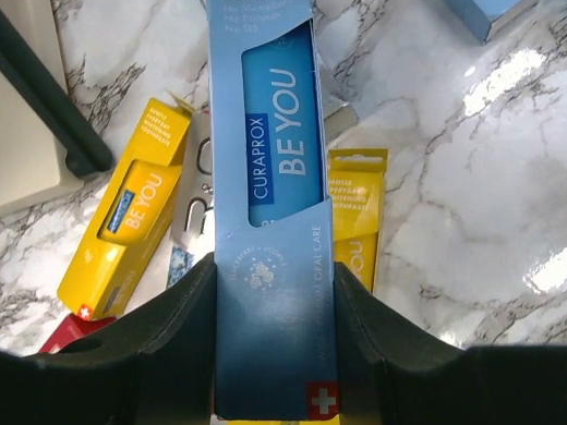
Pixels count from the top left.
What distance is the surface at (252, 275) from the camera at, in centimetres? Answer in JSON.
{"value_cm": 12.8}
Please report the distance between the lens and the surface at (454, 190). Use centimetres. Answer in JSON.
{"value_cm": 25.9}
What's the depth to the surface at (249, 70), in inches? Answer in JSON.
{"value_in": 5.7}
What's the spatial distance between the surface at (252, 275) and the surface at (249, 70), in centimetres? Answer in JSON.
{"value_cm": 6.8}
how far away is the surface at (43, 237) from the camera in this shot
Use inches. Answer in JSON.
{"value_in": 14.0}
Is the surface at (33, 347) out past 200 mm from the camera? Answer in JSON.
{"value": true}
